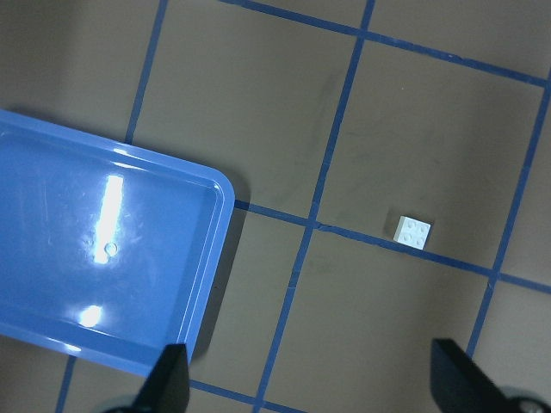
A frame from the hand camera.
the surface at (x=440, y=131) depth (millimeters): 489
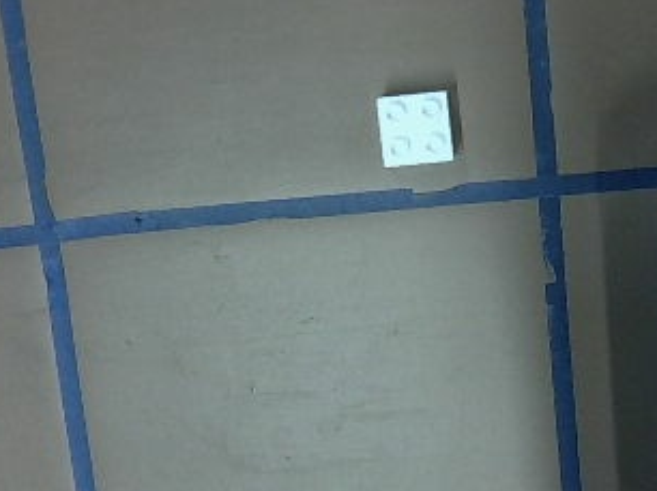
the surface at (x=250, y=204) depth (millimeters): 479
